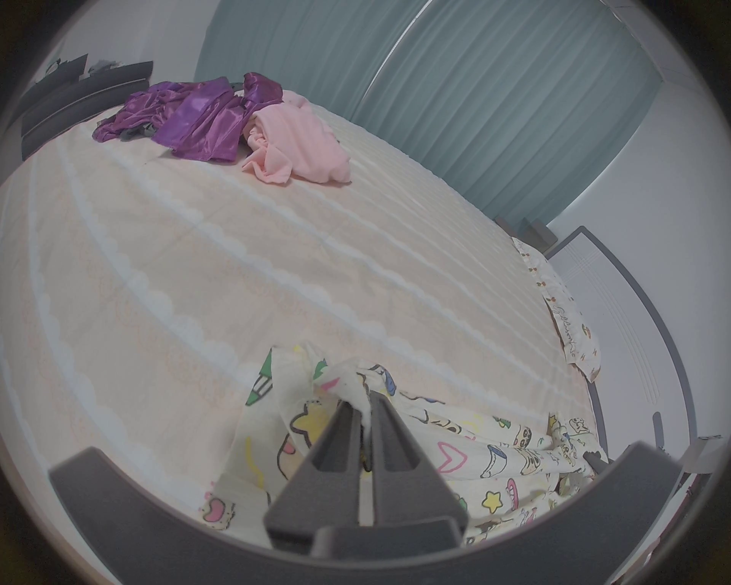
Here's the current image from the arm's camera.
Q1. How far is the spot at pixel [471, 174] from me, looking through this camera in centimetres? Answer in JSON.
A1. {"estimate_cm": 114}

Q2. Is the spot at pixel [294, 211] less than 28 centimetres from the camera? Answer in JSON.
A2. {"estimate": true}

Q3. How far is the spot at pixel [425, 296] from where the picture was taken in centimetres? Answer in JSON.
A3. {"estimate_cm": 23}

